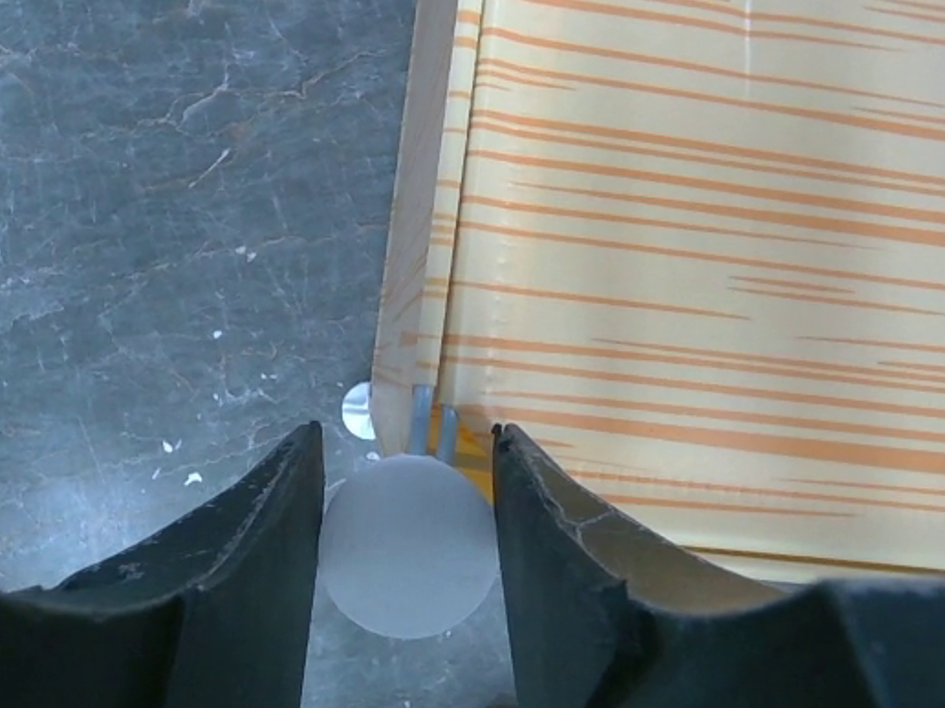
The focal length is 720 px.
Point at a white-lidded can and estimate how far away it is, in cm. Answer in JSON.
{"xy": [407, 547], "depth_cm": 14.0}
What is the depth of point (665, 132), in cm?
13.6
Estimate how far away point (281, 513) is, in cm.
9.9
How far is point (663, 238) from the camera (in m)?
0.137
